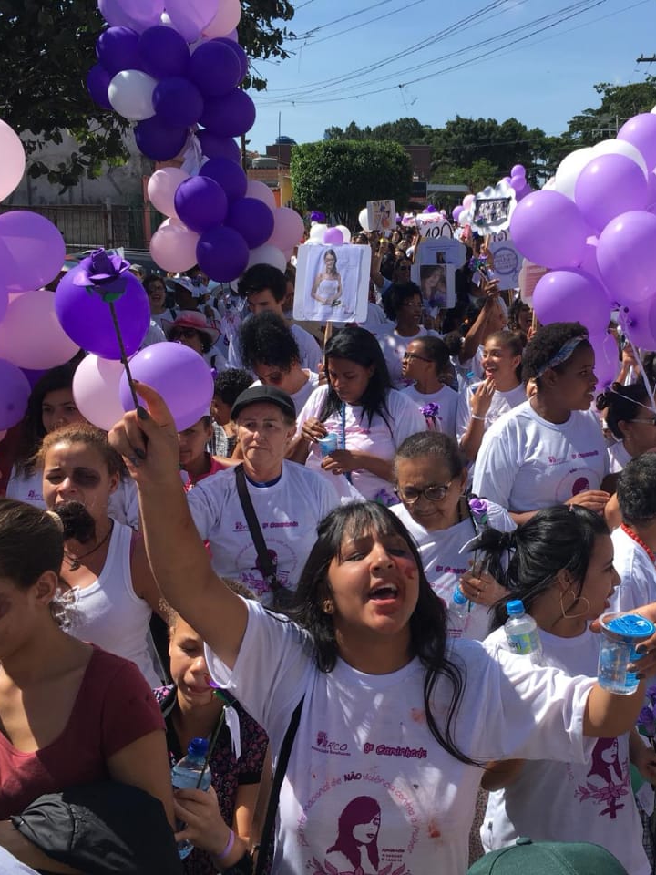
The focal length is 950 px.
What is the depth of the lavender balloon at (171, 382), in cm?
304.7
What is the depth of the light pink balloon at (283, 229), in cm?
760.9
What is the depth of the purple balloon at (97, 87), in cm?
721.1
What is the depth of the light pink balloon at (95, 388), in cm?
310.2
